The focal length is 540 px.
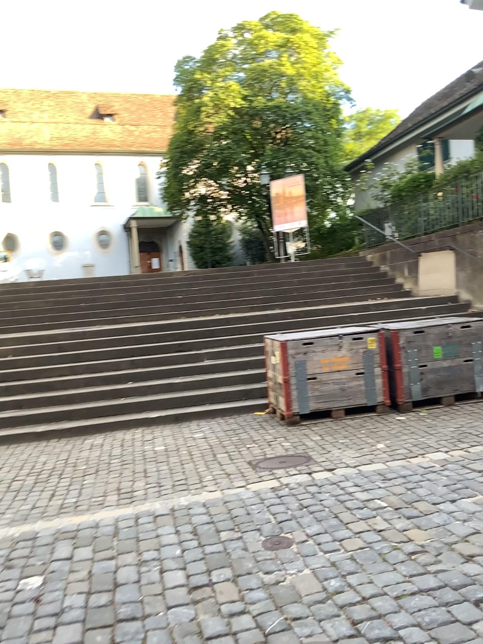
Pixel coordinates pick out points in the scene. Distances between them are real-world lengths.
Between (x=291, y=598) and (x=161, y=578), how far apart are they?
2.39 feet

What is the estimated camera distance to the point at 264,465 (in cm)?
459

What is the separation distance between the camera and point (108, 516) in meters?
3.81

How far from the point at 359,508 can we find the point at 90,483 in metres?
2.31

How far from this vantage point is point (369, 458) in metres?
4.51

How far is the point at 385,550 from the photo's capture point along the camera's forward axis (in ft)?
9.41

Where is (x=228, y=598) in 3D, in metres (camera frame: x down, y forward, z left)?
(1.36, 2.56, 0.06)

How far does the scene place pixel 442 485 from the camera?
373 cm

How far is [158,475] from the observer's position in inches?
180

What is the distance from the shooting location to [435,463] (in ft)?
13.8

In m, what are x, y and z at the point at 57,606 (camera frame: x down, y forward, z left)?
(1.43, 2.62, 0.89)

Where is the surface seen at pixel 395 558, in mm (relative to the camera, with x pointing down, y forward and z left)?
(1263, 2773, -801)

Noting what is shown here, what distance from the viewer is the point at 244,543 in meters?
3.14

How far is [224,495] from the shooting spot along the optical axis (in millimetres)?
3982
